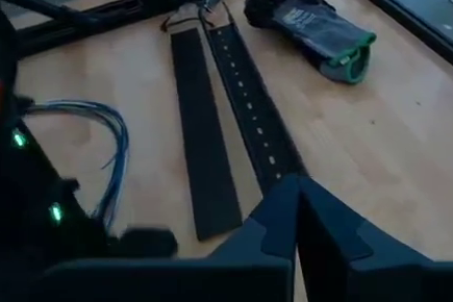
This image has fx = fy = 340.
Edge to edge, the strip at pixel [217, 215] spans 5.2 centimetres.
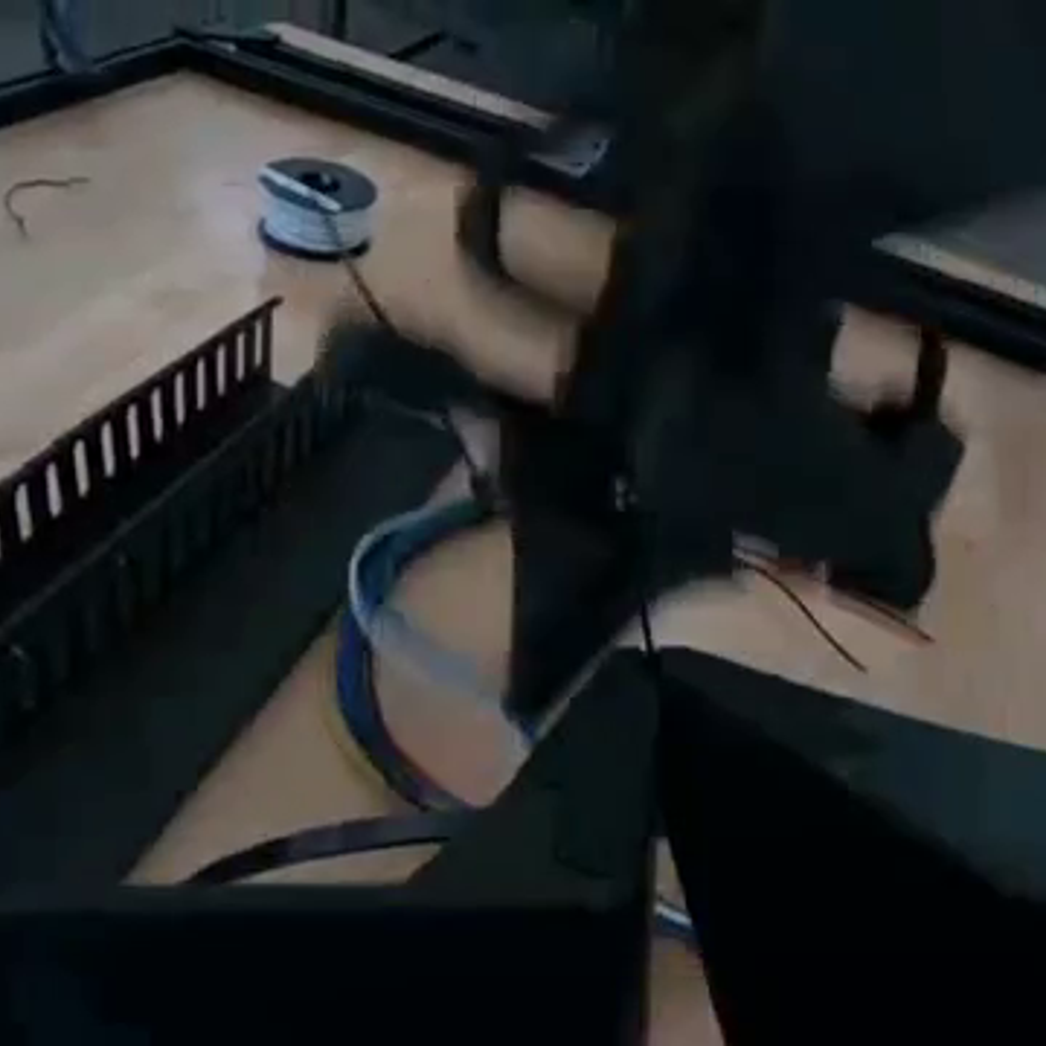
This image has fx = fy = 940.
Edge to edge, the small white spool at pixel [321, 193] spans 5.9 centimetres.
